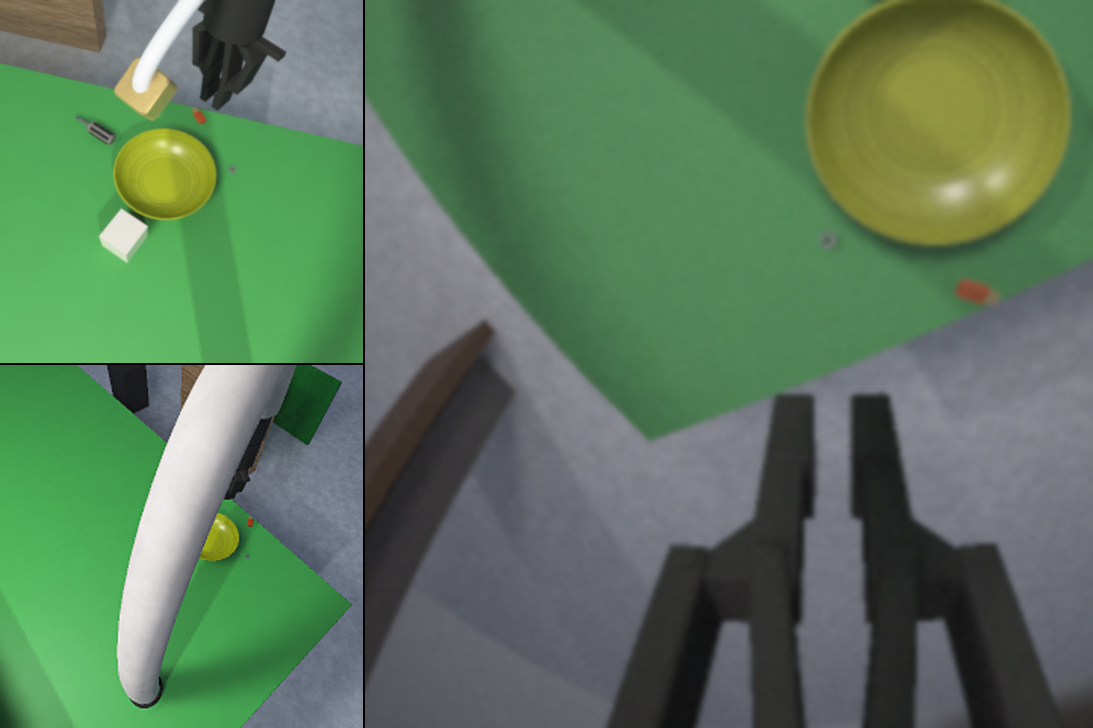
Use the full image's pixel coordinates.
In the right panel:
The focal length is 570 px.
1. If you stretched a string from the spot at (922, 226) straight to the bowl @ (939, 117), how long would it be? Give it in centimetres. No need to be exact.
They're about 9 centimetres apart.
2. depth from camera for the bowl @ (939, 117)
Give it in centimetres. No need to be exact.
Estimated at 37 centimetres.
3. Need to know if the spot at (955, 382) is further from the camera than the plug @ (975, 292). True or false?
True
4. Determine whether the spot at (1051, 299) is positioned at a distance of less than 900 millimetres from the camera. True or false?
False
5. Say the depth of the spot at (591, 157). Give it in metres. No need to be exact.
0.45 metres from the camera.
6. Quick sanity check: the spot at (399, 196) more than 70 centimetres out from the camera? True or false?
True
